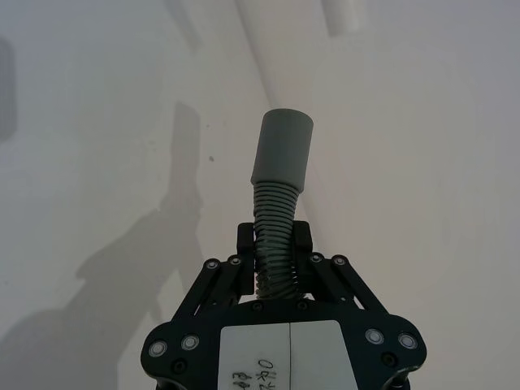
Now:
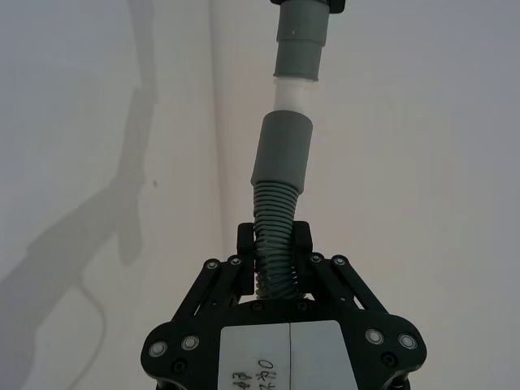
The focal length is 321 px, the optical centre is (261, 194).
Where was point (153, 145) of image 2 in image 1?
[188, 130]
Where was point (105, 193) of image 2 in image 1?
[156, 201]
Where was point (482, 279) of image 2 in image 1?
out of view
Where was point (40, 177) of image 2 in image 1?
[88, 213]
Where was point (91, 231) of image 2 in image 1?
[156, 243]
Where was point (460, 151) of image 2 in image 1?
out of view
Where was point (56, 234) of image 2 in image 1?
[125, 259]
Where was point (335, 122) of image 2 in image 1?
[385, 22]
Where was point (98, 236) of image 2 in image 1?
[165, 244]
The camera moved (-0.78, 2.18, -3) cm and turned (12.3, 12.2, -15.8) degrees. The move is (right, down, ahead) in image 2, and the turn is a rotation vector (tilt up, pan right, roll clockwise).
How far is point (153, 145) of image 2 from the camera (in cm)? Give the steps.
In image 1: (188, 130)
Lens distortion: small
With the camera's turn undone = (188, 130) rotated by (-12.3, -12.2, 15.8) degrees = (127, 169)
Shift in x = 127 - 153 = -26 px
Pixels from centre = 127 - 261 = -134 px
Depth = (focal length * move right - pixels from centre * move ahead) / shift = (321 * (-0.78) - (-134) * (-3)) / (-26) = (-250.38 - 402) / (-26) = -652.38 / (-26) = 25.1 cm
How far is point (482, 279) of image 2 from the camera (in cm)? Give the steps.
In image 1: out of view, so can't triangulate
Estimated depth ≈ 40.7 cm
